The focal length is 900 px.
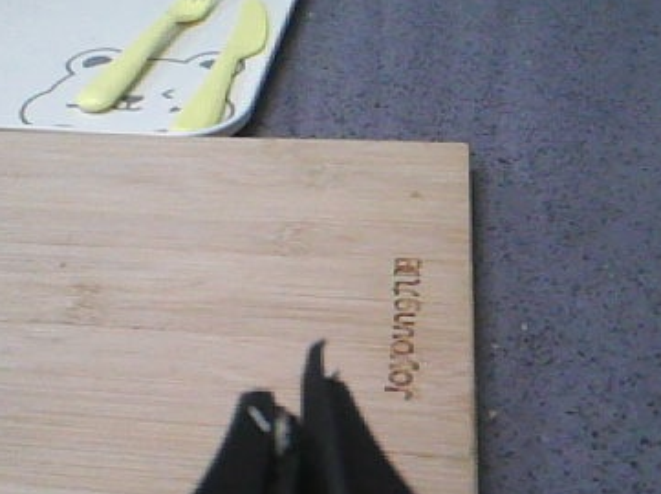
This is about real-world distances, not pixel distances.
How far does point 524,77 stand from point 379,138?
0.319 ft

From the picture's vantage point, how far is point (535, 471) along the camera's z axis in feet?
0.954

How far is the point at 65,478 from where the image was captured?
0.271m

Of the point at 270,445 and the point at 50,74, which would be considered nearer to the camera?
the point at 270,445

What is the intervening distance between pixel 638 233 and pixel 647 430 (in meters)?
0.106

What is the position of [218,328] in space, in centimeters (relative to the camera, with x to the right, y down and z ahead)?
(-4.0, 2.9, 32.0)

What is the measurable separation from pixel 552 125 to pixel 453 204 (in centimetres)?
10.7

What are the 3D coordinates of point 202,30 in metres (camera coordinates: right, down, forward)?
(-0.078, -0.132, 0.540)

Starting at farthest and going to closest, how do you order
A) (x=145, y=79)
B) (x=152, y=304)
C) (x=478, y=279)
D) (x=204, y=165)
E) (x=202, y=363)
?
(x=145, y=79), (x=204, y=165), (x=478, y=279), (x=152, y=304), (x=202, y=363)

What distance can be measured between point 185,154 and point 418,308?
0.143 m

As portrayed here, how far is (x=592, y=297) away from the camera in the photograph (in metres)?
0.352

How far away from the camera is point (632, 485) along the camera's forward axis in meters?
0.286

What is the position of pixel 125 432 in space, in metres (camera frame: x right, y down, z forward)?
(-0.065, 0.059, 0.284)

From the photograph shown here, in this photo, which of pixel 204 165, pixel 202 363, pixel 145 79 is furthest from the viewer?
pixel 145 79

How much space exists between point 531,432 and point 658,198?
14.8 centimetres

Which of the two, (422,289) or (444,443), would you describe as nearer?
(444,443)

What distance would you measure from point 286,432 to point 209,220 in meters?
0.274

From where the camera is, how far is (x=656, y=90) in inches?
18.61

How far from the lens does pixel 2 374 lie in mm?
305

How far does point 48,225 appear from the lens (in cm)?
37.0

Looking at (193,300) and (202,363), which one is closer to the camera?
(202,363)

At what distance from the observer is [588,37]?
0.522 metres

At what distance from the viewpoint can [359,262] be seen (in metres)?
0.345
